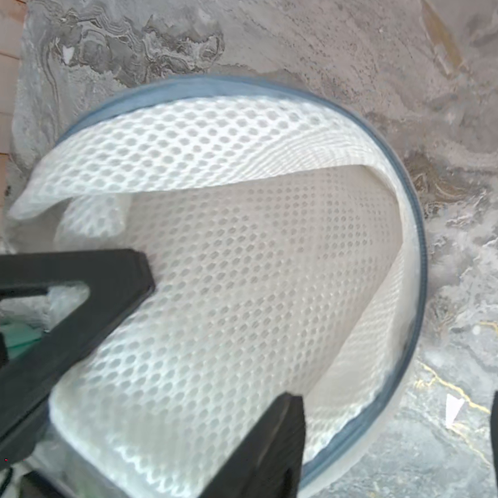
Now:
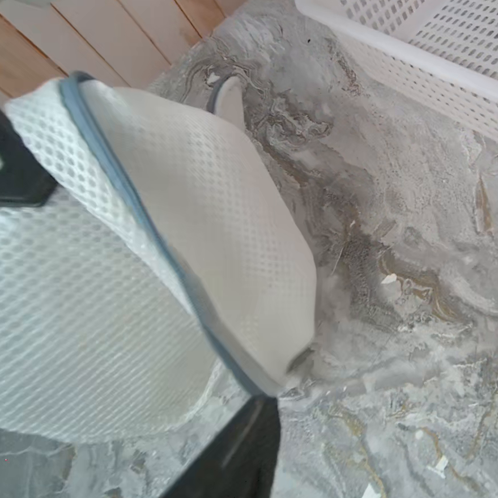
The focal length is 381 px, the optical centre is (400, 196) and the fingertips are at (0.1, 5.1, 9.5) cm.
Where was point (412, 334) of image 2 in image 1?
[425, 234]
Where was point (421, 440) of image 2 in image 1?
[481, 334]
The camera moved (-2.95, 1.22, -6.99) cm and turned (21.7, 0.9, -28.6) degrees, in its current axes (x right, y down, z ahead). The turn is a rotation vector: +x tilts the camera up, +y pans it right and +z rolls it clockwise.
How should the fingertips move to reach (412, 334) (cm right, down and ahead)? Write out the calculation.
In image 1: (425, 234)
Lens distortion: small, but non-square pixels can throw off triangulation
Depth by eye ≈ 27.7 cm
Right of the camera ≈ 0.9 cm
Down from the camera ≈ 9.4 cm
From the fingertips = (right, down, depth) - fingertips = (0.9, 9.4, 27.7) - (0.1, 5.1, 9.5) = (0.8, 4.3, 18.2) cm
Would closing now pinch that exact spot? no
